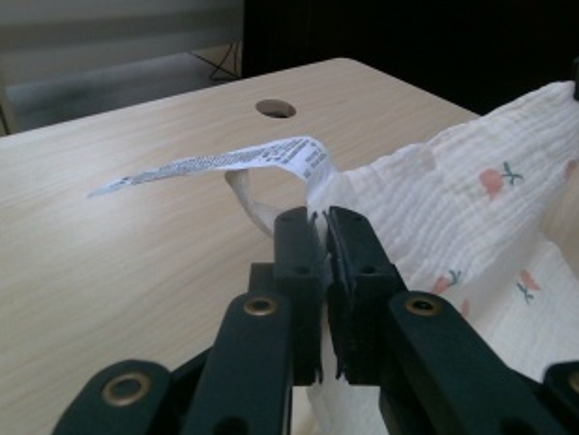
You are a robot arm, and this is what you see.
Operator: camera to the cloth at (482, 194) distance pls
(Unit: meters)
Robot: 0.216 m, roughly.
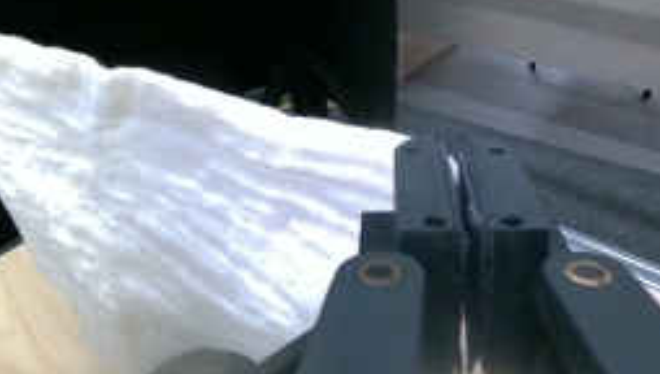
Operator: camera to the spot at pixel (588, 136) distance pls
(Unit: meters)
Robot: 1.587 m, roughly.
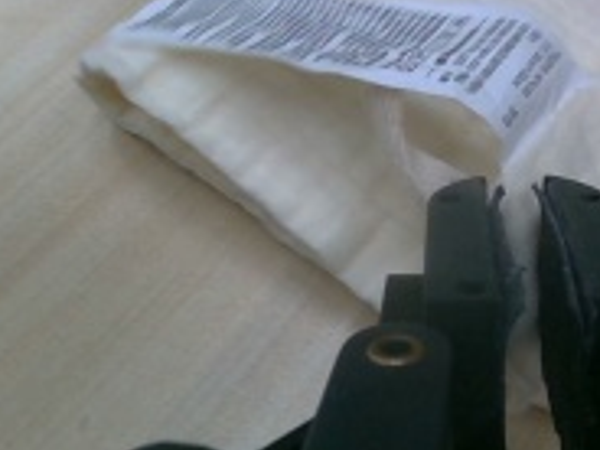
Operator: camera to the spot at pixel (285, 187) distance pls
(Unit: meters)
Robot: 0.117 m, roughly.
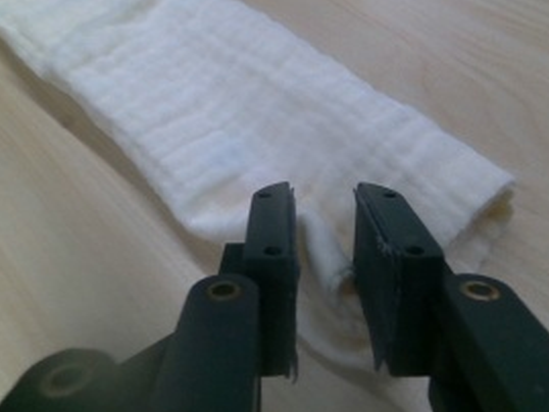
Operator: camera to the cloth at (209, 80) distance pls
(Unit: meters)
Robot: 0.135 m, roughly.
